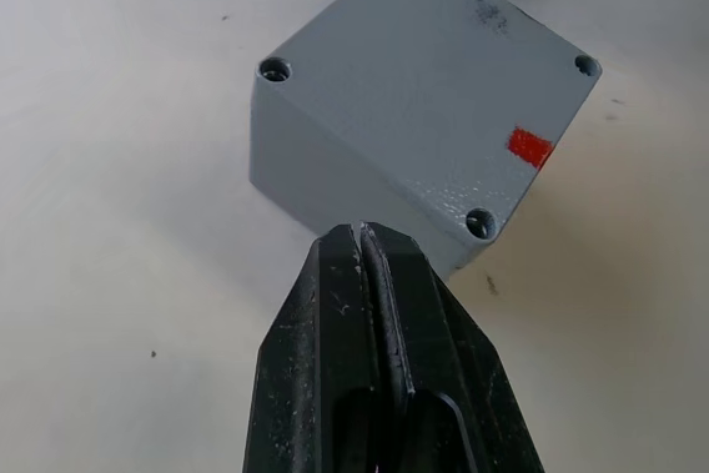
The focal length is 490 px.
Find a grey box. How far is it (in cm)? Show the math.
Position in the image: (391, 107)
Endpoints: (293, 36), (524, 193)
Size in pixels = sqrt((524 - 293)^2 + (193 - 36)^2) = 279 px
Actual size ≈ 7.2 cm
Depth = focal length * actual size / size in pixels = 490 * 7.2 / 279 = 12.6 cm
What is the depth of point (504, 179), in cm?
12.3
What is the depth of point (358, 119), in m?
0.123
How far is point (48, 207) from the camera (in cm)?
15.6
